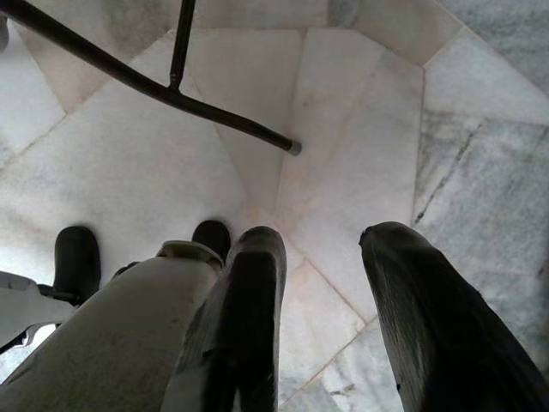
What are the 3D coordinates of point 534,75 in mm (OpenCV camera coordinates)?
(490, -239, 651)

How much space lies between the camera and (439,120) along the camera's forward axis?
0.64 meters

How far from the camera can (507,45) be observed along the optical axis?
646mm

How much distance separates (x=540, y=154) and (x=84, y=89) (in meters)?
0.85

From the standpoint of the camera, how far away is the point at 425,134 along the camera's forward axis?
642 millimetres

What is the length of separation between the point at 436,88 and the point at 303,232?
362 mm

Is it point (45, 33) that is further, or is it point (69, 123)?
point (69, 123)

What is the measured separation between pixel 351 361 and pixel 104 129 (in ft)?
2.03

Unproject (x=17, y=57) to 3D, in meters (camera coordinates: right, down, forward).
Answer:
(-0.444, -0.251, 0.598)

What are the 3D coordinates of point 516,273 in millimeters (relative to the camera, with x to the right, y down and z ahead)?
(460, 135, 655)

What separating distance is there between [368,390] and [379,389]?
0.070 feet

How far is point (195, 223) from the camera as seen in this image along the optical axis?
2.050 feet

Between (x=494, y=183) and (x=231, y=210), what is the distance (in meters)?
0.50

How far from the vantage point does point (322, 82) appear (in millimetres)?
628

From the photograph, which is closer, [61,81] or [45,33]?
[45,33]

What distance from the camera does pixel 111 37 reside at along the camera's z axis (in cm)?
60.2

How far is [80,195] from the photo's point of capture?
611 millimetres

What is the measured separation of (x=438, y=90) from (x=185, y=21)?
468 mm

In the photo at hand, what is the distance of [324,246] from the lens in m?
0.64

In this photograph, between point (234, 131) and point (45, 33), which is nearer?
point (45, 33)

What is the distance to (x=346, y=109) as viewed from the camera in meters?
0.63
